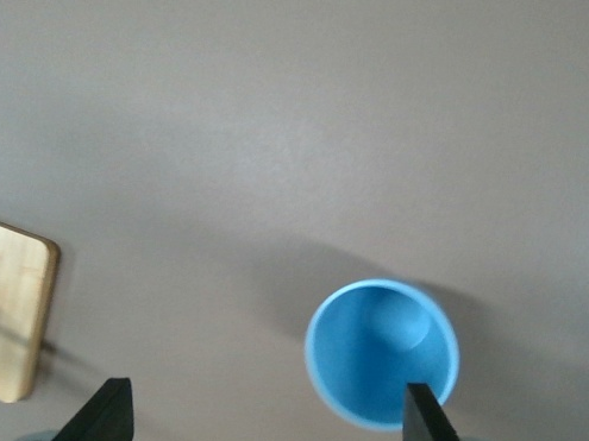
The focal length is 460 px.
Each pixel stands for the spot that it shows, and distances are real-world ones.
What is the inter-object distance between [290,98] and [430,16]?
11.7cm

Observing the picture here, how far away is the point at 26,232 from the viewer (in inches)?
17.03

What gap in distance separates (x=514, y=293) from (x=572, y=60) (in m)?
0.163

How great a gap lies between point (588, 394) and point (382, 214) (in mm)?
186

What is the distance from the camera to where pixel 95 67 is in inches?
16.28

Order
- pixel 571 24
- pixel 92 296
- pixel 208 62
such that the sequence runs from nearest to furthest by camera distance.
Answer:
pixel 571 24, pixel 208 62, pixel 92 296

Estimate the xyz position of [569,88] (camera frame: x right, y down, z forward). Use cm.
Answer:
(18.6, -8.9, 31.1)

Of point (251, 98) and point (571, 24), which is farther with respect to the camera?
point (251, 98)

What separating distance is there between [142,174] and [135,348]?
0.154 m

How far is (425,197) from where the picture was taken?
13.24 inches

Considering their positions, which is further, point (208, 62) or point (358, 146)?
point (208, 62)

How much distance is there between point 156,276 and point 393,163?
0.220 meters

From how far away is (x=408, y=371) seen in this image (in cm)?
31.2

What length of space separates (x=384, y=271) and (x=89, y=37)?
33.0 cm

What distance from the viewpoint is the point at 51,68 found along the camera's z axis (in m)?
0.427

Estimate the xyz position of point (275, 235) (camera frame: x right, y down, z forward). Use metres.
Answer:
(-0.015, 0.012, 0.368)

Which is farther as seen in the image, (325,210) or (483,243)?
(325,210)

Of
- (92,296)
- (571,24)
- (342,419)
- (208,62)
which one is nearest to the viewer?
(571,24)

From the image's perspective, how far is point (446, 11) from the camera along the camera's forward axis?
332 mm

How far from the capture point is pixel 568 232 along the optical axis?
31.1 cm

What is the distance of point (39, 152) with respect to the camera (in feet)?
1.413

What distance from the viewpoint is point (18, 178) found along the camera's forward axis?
438 mm

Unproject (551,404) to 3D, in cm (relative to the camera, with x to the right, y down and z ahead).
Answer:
(17.9, 12.8, 31.3)
